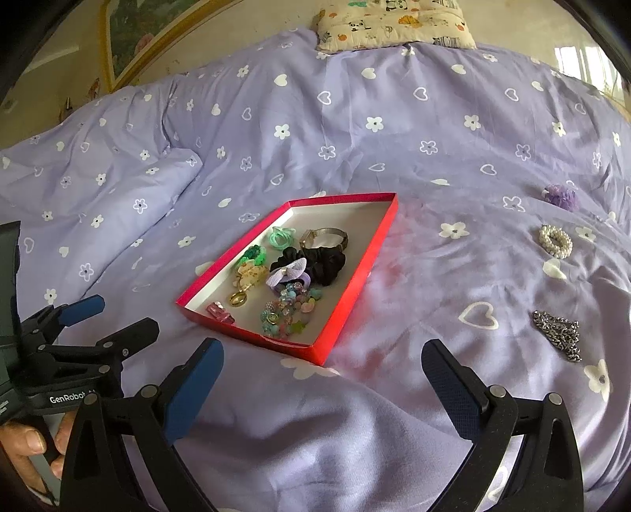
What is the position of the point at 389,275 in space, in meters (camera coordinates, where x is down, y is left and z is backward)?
(0.005, -0.072, -0.246)

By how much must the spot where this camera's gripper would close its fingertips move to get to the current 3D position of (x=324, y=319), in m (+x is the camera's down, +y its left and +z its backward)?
(0.008, -0.003, -0.086)

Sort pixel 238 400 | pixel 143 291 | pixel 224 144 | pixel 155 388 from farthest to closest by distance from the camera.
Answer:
pixel 224 144 > pixel 143 291 > pixel 238 400 > pixel 155 388

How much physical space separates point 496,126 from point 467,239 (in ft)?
1.260

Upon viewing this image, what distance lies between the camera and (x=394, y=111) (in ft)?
1.550

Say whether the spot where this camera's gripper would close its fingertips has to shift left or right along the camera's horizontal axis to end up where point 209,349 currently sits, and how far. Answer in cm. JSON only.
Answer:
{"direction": "left", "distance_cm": 4.8}

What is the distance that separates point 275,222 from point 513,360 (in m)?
0.397

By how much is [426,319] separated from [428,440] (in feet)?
0.369

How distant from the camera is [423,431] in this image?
95 mm

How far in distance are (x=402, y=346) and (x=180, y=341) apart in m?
0.212

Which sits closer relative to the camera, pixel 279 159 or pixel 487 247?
pixel 487 247

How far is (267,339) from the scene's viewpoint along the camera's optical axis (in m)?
0.177

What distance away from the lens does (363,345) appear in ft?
0.599

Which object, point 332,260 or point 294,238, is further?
point 294,238

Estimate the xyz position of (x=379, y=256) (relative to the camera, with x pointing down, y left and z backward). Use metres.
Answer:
(-0.016, -0.068, -0.277)

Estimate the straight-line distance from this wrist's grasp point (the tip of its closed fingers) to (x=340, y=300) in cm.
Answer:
6.5

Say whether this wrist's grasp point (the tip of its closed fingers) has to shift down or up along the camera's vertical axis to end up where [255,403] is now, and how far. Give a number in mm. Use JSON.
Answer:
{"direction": "down", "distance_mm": 47}

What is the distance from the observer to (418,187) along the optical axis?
380 millimetres

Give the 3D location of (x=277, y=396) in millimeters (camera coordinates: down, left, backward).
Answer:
(77, 26, -132)

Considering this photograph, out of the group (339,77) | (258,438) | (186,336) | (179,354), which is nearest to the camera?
(258,438)

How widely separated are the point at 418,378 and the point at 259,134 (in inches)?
25.81

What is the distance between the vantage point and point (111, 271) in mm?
422

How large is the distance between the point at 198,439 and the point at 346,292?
0.549 feet

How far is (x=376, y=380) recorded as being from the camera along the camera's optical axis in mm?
154

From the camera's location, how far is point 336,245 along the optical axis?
296 millimetres

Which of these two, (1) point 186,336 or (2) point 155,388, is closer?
(2) point 155,388

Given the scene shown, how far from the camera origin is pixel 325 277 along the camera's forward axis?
252 mm
